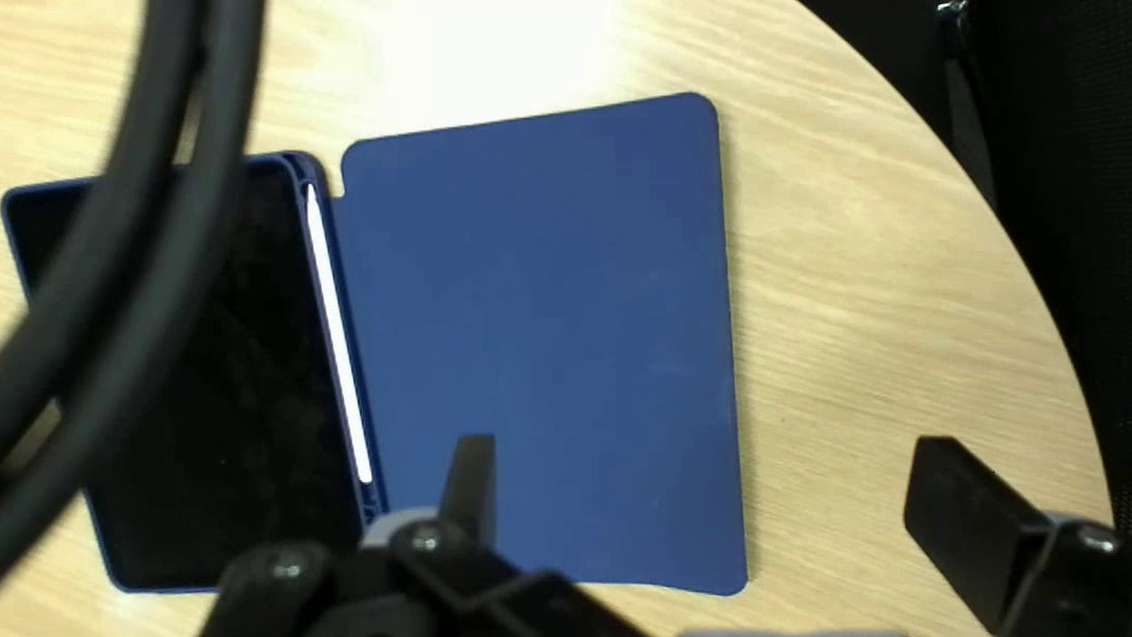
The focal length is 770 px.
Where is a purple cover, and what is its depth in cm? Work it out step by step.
Location: (539, 344)
Opposite edges: (358, 368), (730, 343)
Size in the image = sqrt((730 - 358)^2 + (368 - 343)^2) = 373 px
Real size ≈ 19.6 cm
Distance = focal length * real size / size in the image = 770 * 19.6 / 373 = 40.5 cm
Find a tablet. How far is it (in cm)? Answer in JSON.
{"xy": [234, 418], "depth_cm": 44.7}
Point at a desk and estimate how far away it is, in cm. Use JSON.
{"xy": [852, 313], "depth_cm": 38.0}
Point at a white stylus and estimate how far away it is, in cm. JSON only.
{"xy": [337, 334], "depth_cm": 40.3}
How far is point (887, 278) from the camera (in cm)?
36.9
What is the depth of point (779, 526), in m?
0.428
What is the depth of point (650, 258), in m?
0.375
